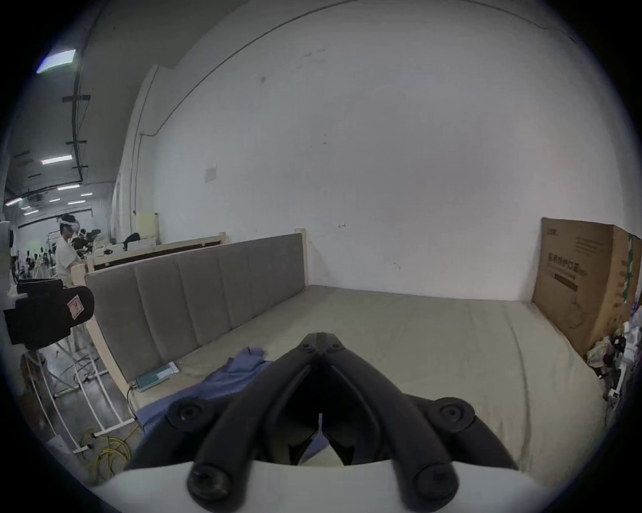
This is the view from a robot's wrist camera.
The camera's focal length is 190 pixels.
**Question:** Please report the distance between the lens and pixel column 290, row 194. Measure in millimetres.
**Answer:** about 1249 mm

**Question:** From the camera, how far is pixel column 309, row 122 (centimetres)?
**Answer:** about 107.6 cm

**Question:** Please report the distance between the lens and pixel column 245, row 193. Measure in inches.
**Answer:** about 56.6 in

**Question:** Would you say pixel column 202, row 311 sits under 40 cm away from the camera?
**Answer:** no

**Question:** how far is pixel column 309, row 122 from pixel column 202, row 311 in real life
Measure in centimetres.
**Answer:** about 126.6 cm

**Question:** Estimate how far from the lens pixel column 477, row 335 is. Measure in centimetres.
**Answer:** about 52.6 cm

